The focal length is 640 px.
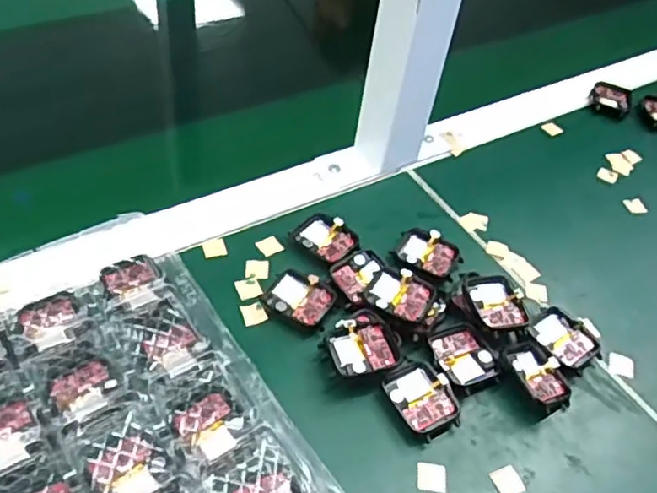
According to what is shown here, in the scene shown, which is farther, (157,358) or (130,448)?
(157,358)

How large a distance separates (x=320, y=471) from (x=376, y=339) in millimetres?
94

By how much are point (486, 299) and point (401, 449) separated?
119mm

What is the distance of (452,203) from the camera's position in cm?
52.2

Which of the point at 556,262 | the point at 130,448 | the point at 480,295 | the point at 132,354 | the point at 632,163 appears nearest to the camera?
the point at 130,448

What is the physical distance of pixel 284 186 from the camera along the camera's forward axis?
501 millimetres

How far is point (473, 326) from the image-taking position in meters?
0.42

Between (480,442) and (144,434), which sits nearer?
(144,434)

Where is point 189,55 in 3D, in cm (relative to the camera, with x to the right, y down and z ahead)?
(-19.1, -26.1, 87.3)

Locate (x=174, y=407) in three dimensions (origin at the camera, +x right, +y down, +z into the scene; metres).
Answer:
(-0.085, 0.088, 0.350)

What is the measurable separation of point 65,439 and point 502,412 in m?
0.25

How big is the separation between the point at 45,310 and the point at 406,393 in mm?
224

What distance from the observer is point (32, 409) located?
0.34 m

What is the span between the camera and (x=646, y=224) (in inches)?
20.84

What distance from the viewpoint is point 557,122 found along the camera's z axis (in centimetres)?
60.2

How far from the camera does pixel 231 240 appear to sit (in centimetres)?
46.2

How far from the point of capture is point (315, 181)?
20.02 inches

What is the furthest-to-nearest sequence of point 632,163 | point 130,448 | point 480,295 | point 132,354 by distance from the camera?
1. point 632,163
2. point 480,295
3. point 132,354
4. point 130,448

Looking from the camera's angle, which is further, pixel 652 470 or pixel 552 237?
pixel 552 237

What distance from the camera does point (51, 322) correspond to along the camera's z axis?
38.0cm

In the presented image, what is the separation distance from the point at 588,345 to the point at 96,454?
30.7 cm

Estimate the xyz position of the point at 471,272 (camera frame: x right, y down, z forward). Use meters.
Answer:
(0.100, 0.018, 0.452)
